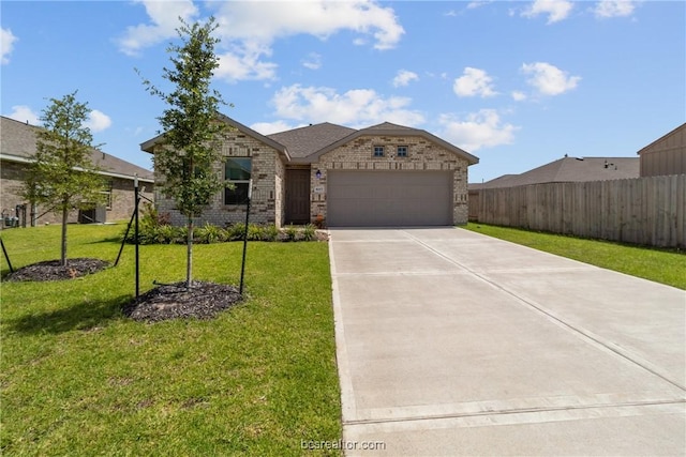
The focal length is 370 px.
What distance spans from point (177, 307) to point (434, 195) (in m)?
13.9

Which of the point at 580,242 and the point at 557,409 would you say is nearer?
the point at 557,409

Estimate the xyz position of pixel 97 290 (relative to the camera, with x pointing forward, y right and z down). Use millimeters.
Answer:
(6074, -4064, 1027)

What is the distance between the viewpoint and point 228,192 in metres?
14.0

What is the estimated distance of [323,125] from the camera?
22.0m

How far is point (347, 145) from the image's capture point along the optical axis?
16.5m

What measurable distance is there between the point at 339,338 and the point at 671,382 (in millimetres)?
3090

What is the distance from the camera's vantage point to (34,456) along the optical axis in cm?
230

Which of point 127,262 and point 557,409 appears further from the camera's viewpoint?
point 127,262

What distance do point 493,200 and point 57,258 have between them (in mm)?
18631

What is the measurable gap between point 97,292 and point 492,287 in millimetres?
6573

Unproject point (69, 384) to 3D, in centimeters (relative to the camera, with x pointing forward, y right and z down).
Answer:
(314, -234, 134)

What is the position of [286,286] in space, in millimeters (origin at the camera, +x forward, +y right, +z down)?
(6281, -961, 989)

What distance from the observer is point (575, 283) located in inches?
259

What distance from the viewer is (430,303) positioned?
5.53 m

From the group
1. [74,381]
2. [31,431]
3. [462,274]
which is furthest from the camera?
[462,274]

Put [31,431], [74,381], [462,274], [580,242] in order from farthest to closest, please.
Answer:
[580,242] → [462,274] → [74,381] → [31,431]

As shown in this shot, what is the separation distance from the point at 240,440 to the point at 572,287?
604 cm

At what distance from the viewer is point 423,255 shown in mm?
9430

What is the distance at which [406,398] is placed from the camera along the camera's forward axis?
3.01 m

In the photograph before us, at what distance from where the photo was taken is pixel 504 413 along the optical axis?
2.79m

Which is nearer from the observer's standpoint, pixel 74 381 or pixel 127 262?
pixel 74 381

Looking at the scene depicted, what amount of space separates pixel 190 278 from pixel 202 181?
1.51 m
